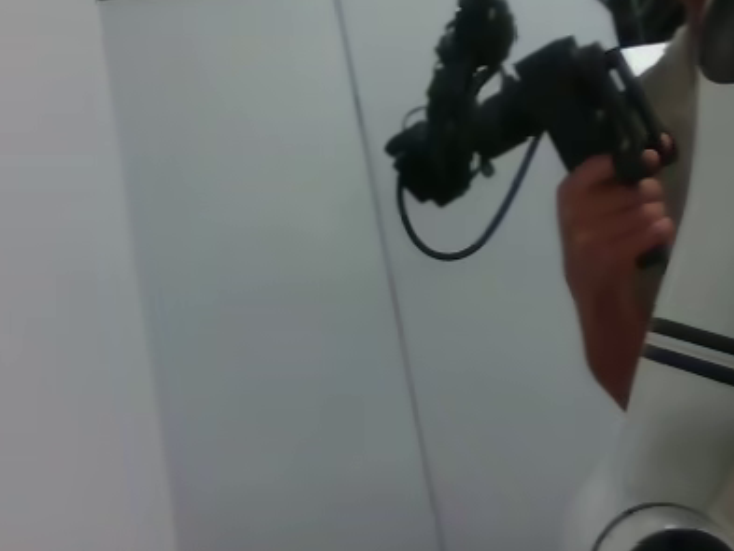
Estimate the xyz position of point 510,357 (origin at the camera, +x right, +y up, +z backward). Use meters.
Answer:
(0.201, -0.115, -1.605)

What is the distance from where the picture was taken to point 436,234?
1604mm

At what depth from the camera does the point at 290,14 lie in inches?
65.61

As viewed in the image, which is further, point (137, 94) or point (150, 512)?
point (137, 94)

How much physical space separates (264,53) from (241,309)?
1.250 feet

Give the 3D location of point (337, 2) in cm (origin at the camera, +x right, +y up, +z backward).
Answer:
(-4.4, 40.4, -167.3)

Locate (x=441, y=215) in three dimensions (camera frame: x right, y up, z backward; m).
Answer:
(0.106, 0.085, -1.608)

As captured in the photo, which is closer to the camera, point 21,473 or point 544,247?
point 21,473

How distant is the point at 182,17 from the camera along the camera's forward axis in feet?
5.406

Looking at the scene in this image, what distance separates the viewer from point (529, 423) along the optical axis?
159.1 cm

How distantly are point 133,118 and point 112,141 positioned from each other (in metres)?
0.703

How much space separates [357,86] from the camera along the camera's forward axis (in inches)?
64.95

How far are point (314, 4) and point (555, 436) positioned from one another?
713 mm

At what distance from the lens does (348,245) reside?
5.270ft

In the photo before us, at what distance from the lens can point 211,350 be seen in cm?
155.7

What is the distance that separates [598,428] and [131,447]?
2.902 feet

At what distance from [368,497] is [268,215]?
1.360 ft

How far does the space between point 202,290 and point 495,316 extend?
41.4cm

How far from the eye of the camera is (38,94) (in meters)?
0.913

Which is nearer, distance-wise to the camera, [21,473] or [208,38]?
[21,473]

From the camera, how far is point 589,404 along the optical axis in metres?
1.605
